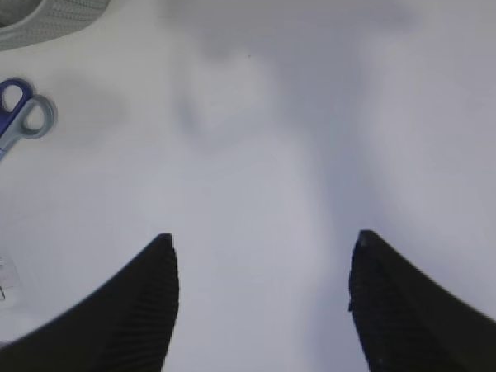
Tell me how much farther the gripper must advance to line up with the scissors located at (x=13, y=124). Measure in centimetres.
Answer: 21.6 cm
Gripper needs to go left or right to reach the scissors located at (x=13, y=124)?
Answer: left
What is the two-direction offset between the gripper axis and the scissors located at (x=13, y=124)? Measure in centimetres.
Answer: left: 19.5 cm; down: 3.7 cm
